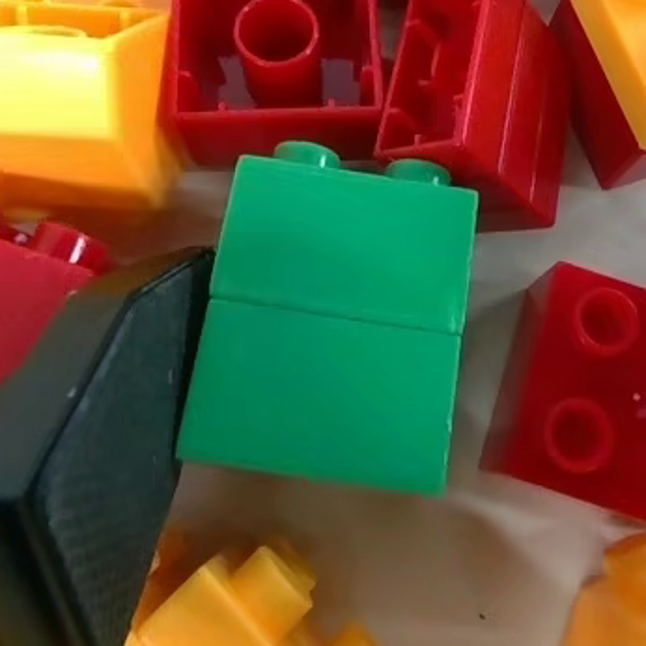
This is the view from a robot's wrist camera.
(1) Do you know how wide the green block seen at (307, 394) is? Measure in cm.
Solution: Probably around 1.8cm.
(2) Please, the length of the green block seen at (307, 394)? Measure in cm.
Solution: around 3.0cm
